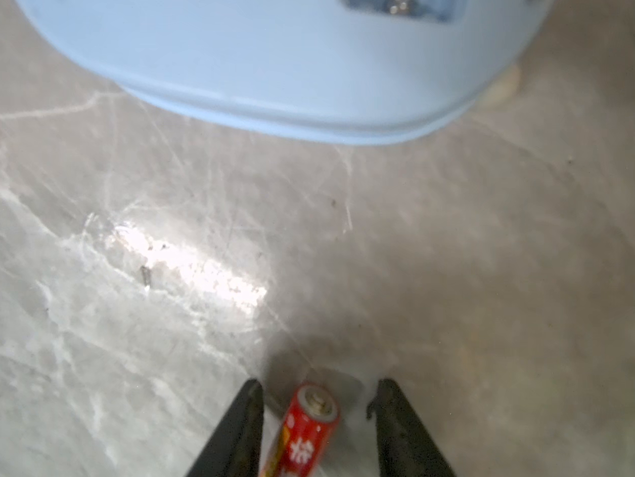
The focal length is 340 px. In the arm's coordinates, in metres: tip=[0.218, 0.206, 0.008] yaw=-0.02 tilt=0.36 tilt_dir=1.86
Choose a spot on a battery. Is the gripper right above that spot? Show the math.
Battery: at (305, 439)
Spot straight below the gripper: (317, 400)
Error right in the image ≈ -0.003 m
Error up in the image ≈ -0.007 m
Image right, in the arm's axes = (cos(yaw), sin(yaw)) = (cos(-0.02), sin(-0.02)) = (1.000, -0.020)
Image up, in the arm's axes = (-sin(yaw), cos(yaw)) = (0.020, 1.000)
Move = error right × image right + error up × image up = -0.003 × (1.000, -0.020) + (-0.007) × (0.020, 1.000) = (-0.003, -0.007) m
Goal = tip + move = (0.218, 0.206) + (-0.003, -0.007) = (0.215, 0.199) m
Length of the move = √((-0.003)² + (-0.007)²) = 0.008 m
Lined up (within 0.02 m)? 0.008 < 0.02, so yes
